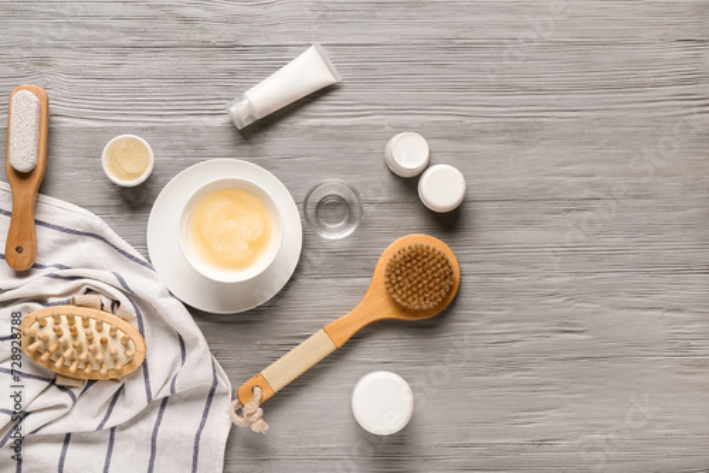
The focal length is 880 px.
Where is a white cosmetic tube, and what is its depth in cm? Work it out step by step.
Position in the image: (284, 87)
Endpoints: (231, 118), (329, 60)
Apparent span = √((329 - 231)² + (118 - 60)²) = 114 px
Real span ≈ 11.7 cm
Depth = focal length × real span / apparent span = 880 × 11.7 / 114 = 90.3 cm
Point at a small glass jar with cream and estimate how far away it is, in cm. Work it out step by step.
Position in the image: (128, 160)
Endpoints: (104, 150), (152, 170)
Apparent span = √((152 - 104)² + (170 - 150)²) = 52 px
Real span ≈ 5.3 cm
Depth = focal length × real span / apparent span = 880 × 5.3 / 52 = 89.7 cm
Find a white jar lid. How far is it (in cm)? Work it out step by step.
Position in the image: (382, 402)
Endpoints: (370, 373), (394, 432)
Apparent span = √((394 - 370)² + (432 - 373)²) = 64 px
Real span ≈ 6.5 cm
Depth = focal length × real span / apparent span = 880 × 6.5 / 64 = 89.4 cm
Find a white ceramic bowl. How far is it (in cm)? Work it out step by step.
Position in the image: (267, 251)
Endpoints: (223, 282), (243, 179)
Apparent span = √((243 - 223)² + (282 - 179)²) = 105 px
Real span ≈ 10.4 cm
Depth = focal length × real span / apparent span = 880 × 10.4 / 105 = 87.2 cm
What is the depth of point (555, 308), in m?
0.924
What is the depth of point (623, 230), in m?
0.930
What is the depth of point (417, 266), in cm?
88.5
